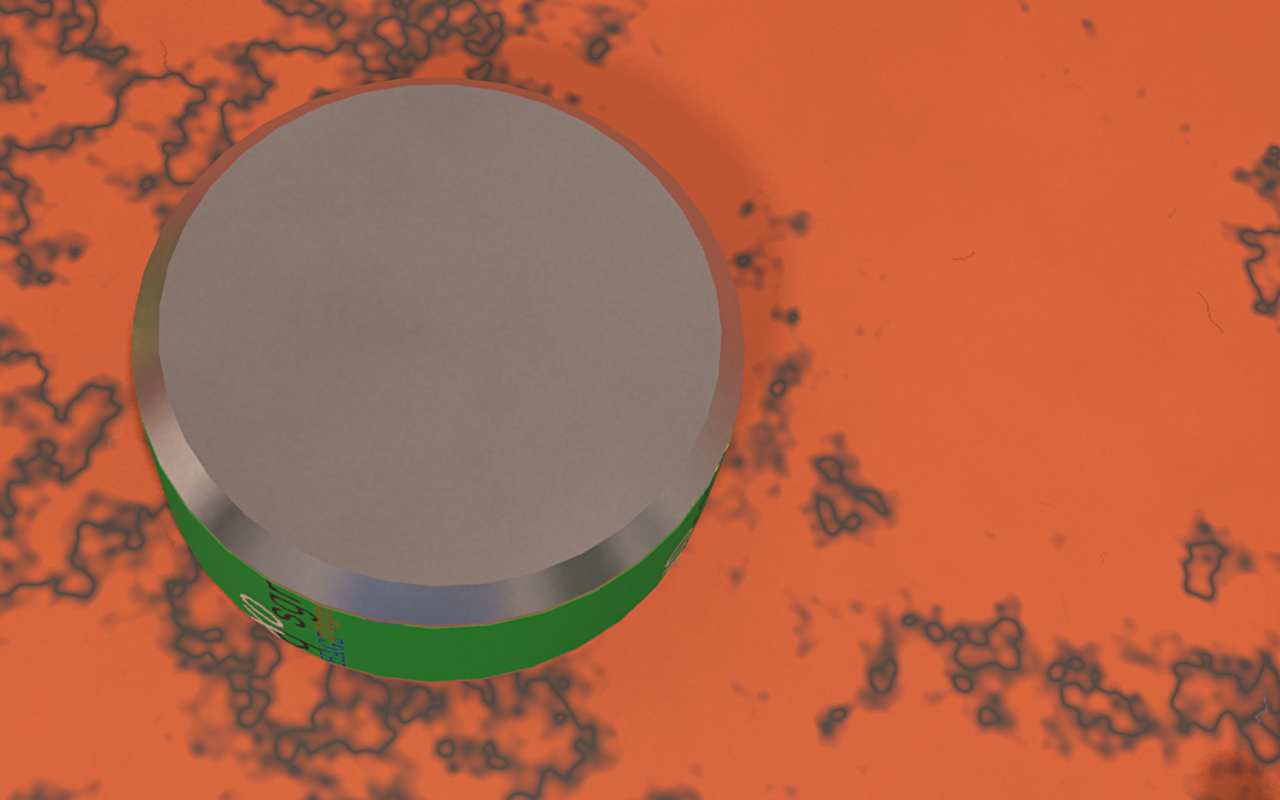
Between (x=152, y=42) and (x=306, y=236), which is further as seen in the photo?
(x=152, y=42)

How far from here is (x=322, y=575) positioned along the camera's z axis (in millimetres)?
246

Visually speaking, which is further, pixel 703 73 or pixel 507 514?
pixel 703 73

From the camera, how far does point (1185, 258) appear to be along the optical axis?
321 millimetres

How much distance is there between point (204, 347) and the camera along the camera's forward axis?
256mm

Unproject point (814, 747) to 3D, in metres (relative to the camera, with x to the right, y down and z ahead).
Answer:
(0.026, 0.051, 0.278)

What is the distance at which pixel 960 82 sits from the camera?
0.33 metres

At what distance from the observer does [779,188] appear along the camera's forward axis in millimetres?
317

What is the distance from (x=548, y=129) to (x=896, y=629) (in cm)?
9.1

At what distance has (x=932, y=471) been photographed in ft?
0.98

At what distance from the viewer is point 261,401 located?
25.3cm

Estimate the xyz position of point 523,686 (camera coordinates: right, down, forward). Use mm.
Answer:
(-17, 42, 277)

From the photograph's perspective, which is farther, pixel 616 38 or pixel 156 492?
pixel 616 38

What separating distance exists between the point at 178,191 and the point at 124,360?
0.101 feet

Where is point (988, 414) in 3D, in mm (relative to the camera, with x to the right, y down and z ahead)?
(56, 2, 304)

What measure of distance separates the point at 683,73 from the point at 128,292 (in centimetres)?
10.0

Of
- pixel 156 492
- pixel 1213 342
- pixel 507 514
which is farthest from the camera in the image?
pixel 1213 342

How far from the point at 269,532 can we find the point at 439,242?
0.05 m

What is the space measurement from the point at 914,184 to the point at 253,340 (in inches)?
4.76

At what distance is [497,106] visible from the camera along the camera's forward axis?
27.7cm

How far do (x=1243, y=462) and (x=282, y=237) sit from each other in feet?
0.51

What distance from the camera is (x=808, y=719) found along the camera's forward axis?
0.919 ft

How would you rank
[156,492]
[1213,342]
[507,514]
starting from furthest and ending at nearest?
[1213,342] > [156,492] > [507,514]
